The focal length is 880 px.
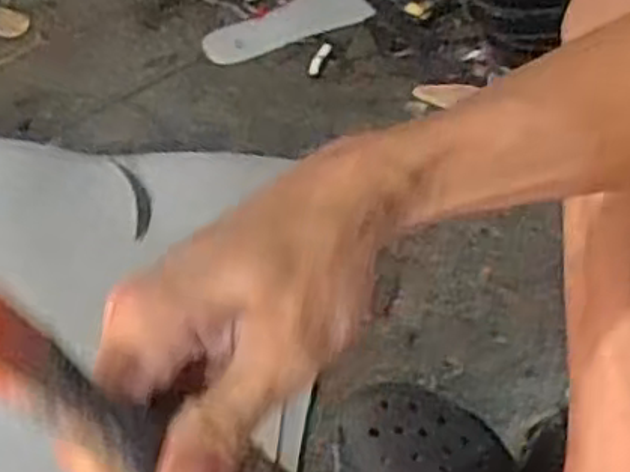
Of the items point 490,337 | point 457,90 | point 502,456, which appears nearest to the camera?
point 502,456

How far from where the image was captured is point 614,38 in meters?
0.365

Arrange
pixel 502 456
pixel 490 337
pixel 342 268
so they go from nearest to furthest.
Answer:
pixel 342 268 → pixel 502 456 → pixel 490 337

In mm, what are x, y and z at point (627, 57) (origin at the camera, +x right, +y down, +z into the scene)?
(124, -71, 356)

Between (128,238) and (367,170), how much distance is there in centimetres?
47.7

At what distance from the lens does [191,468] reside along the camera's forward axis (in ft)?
0.845

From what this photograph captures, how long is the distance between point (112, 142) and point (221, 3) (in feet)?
0.729

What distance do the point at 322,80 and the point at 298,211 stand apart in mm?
608

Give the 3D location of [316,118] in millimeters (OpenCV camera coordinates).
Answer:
(1, -116, 870)

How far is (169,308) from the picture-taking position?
0.918ft

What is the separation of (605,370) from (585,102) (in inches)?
8.49

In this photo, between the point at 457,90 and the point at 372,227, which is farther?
the point at 457,90

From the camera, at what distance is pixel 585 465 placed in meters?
0.507

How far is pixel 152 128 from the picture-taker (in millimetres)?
863

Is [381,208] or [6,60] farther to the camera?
[6,60]

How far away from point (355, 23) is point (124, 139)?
281 millimetres

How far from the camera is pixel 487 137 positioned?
33.8cm

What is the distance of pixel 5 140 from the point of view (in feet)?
2.690

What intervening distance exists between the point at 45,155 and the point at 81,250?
11.0 cm

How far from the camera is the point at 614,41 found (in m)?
0.363

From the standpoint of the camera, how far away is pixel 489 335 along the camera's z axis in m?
0.724

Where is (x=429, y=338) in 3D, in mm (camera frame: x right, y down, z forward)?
(93, 84, 721)

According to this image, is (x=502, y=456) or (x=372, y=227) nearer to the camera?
(x=372, y=227)
